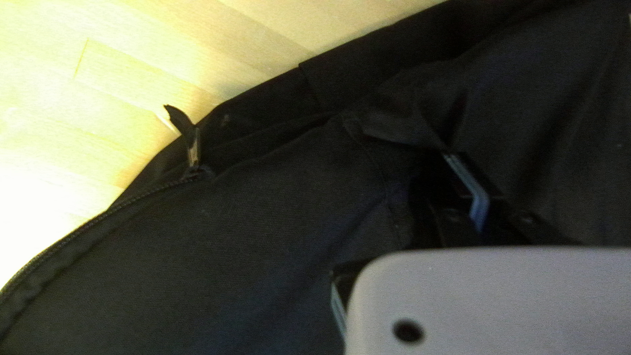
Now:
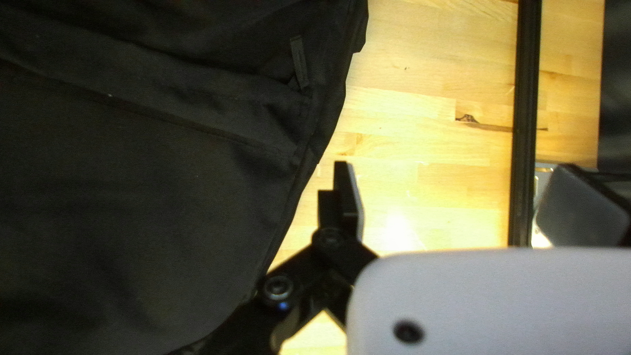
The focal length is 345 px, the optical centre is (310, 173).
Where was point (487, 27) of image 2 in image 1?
out of view
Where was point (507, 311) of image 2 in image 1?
on the gripper
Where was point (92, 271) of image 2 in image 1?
out of view
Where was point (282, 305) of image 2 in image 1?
on the gripper
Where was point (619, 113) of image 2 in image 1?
out of view
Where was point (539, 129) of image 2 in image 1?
out of view
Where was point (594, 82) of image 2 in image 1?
out of view
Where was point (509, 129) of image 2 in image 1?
out of view
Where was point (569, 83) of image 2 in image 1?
out of view
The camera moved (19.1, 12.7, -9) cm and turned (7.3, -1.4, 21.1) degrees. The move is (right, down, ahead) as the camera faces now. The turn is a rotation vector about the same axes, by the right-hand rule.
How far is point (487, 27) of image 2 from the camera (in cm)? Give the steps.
Same point in image 1: out of view, so can't triangulate
Depth by eye ≈ 46.1 cm
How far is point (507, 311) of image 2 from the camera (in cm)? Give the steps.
Same point in image 1: it moves with the camera, so can't triangulate
Depth by eye ≈ 6.6 cm
